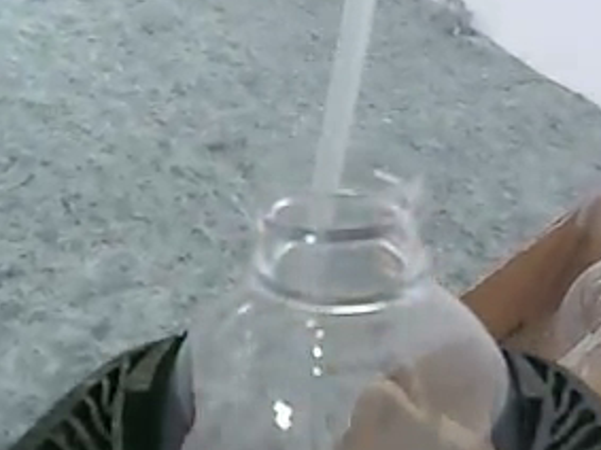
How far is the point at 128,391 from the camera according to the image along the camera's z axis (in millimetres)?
121

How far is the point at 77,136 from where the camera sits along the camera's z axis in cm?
33.9

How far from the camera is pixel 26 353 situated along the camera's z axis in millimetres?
261

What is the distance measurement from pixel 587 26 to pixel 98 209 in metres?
0.276

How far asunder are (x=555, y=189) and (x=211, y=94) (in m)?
0.150

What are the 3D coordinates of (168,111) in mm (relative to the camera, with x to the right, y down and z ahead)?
(-50, -43, 365)

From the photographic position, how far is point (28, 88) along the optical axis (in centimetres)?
35.5

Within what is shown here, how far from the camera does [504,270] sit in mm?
283

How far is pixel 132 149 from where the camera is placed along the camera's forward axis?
1.117 feet

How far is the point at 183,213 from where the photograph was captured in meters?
0.318

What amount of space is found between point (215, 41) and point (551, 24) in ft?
0.588

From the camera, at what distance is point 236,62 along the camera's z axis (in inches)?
16.03

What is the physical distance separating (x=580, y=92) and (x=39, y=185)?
285mm

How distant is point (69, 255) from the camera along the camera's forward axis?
29.2 cm

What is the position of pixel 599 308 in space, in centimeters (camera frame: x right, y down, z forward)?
(6.9, 1.9, 21.9)

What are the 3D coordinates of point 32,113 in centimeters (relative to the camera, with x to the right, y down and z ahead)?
(-9.4, -4.0, 34.3)

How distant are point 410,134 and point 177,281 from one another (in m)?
0.154
